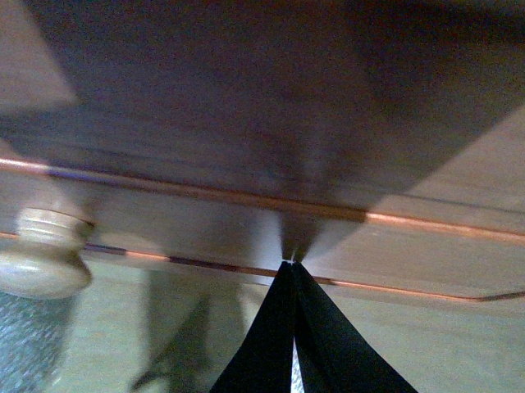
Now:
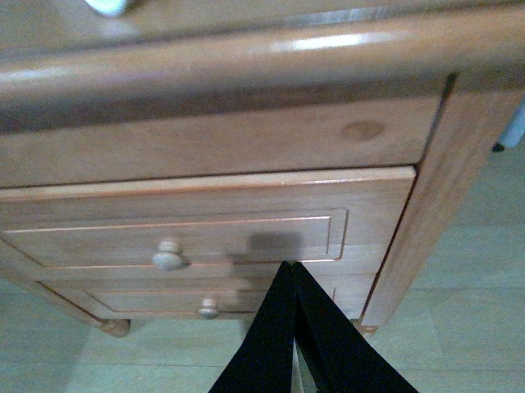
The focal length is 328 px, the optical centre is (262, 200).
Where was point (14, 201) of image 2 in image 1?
out of view
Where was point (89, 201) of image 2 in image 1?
out of view
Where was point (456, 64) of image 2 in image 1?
out of view
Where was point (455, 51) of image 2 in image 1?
out of view
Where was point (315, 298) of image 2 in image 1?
on the gripper
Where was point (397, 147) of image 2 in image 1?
out of view
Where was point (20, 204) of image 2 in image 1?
out of view
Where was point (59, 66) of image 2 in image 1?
out of view
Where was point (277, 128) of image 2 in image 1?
out of view
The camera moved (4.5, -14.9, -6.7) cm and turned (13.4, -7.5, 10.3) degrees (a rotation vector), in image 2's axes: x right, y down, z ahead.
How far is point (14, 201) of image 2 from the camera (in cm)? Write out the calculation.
In image 1: out of view, so can't triangulate
Depth by eye ~ 22.8 cm
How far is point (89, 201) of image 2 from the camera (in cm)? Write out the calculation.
In image 1: out of view, so can't triangulate
Depth by eye ~ 22.6 cm
